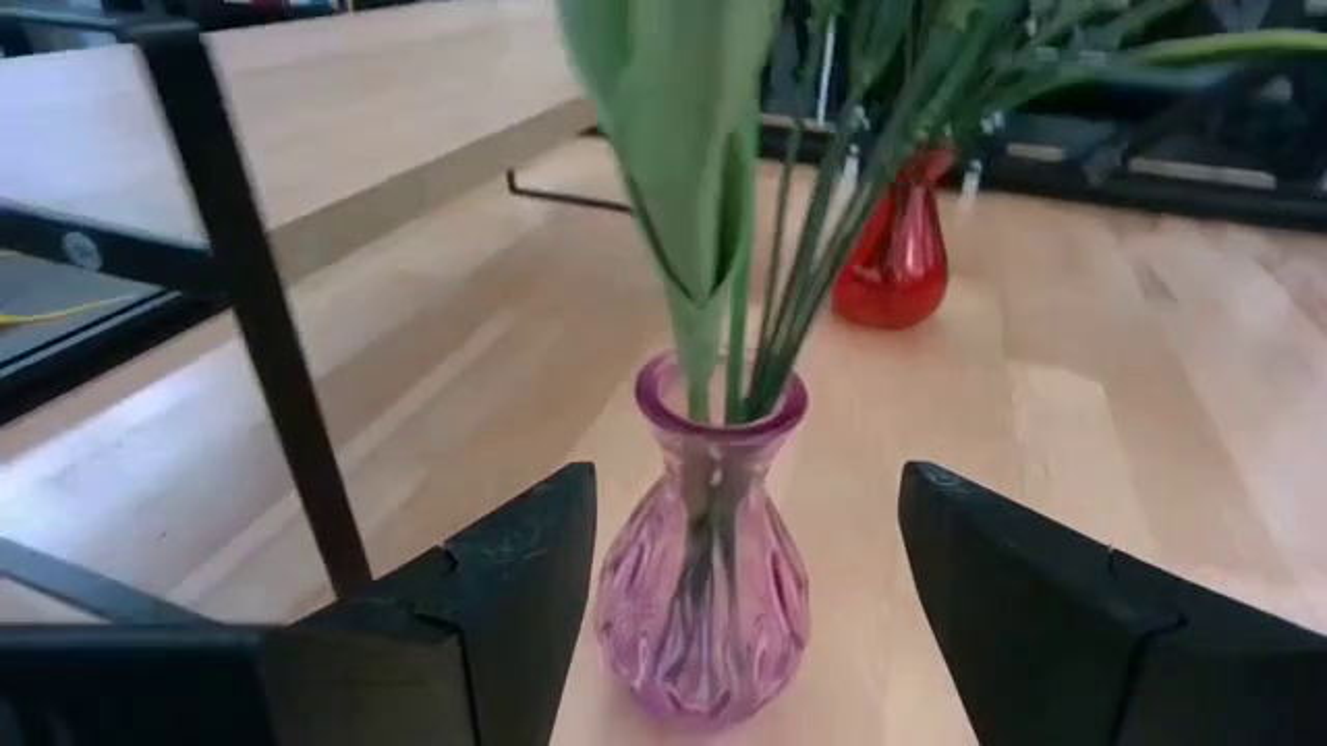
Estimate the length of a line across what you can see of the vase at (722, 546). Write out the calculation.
Actual span ~ 5.1 cm
Edges: (622, 527), (801, 562)
Span in the image = sqrt((801 - 622)**2 + (562 - 527)**2) = 182 px
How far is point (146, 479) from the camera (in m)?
0.28
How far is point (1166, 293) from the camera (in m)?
0.46
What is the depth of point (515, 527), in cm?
8.1
